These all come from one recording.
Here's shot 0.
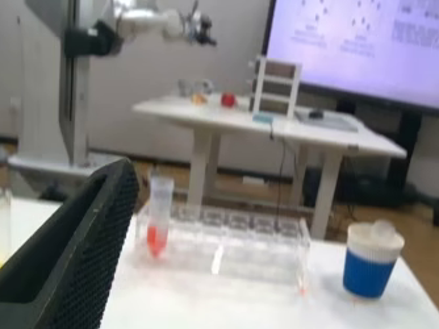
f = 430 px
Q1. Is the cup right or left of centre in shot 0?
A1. right

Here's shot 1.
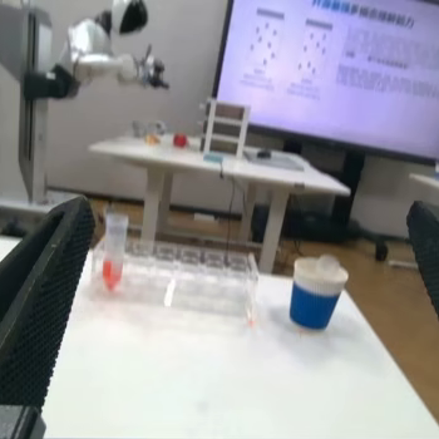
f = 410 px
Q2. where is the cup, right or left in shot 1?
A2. right

